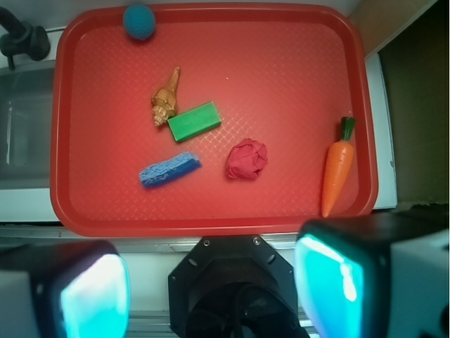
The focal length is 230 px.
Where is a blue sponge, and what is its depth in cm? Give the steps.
Location: (169, 170)
Edge pixels: (141, 181), (198, 158)
Apparent size = √((198 - 141)² + (181 - 158)²) = 61 px
Physical size ≈ 7.2 cm
Depth = focal length × physical size / apparent size = 230 × 7.2 / 61 = 27.1 cm
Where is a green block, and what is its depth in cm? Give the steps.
Location: (195, 120)
Edge pixels: (171, 131), (217, 112)
Apparent size = √((217 - 171)² + (131 - 112)²) = 50 px
Physical size ≈ 6.1 cm
Depth = focal length × physical size / apparent size = 230 × 6.1 / 50 = 28.1 cm
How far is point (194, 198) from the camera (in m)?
0.291
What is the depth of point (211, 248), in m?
0.269
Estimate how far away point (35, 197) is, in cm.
29.0
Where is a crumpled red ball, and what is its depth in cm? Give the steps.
Location: (245, 159)
Edge pixels: (226, 159), (267, 159)
Apparent size = 267 - 226 = 41 px
Physical size ≈ 4.6 cm
Depth = focal length × physical size / apparent size = 230 × 4.6 / 41 = 25.8 cm
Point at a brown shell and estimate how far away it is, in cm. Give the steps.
Location: (166, 99)
Edge pixels: (153, 95), (176, 97)
Apparent size = √((176 - 153)² + (97 - 95)²) = 23 px
Physical size ≈ 2.8 cm
Depth = focal length × physical size / apparent size = 230 × 2.8 / 23 = 28.0 cm
